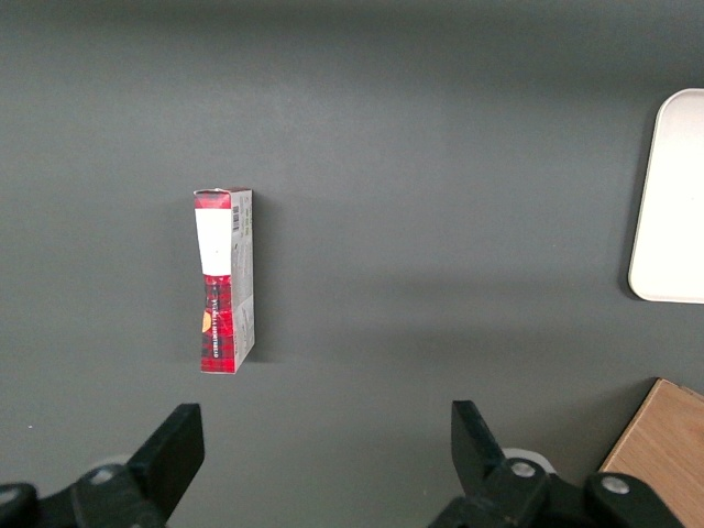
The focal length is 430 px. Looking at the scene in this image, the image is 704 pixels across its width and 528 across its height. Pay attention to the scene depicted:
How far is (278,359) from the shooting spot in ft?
1.867

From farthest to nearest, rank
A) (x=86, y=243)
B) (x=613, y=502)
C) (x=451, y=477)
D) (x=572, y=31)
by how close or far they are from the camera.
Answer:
(x=451, y=477) > (x=86, y=243) > (x=572, y=31) > (x=613, y=502)

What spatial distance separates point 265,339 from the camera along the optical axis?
1.857 feet

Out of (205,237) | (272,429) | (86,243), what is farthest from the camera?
(272,429)

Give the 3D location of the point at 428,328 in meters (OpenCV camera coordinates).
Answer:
(0.096, 0.077, 0.562)

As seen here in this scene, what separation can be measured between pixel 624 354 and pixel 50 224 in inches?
30.06

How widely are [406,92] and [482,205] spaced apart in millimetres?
163

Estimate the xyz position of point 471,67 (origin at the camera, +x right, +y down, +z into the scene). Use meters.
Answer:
(0.136, -0.236, 0.496)

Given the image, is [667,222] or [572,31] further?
[667,222]

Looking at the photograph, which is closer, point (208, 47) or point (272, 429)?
point (208, 47)

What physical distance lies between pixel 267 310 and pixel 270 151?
20.2cm

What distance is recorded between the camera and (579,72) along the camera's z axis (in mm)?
498

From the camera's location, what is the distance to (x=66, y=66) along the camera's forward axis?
492 millimetres

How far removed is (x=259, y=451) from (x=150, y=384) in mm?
175

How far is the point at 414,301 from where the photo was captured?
55.4 centimetres

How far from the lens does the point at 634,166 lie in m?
0.521

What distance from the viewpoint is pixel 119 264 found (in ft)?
1.771

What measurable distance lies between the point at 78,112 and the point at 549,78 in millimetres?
558

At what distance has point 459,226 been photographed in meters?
0.534

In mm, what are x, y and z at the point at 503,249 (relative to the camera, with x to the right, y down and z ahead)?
(188, -26, 540)

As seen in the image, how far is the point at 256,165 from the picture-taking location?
1.696 feet

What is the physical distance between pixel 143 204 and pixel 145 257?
0.223 feet

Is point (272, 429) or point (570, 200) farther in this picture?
point (272, 429)
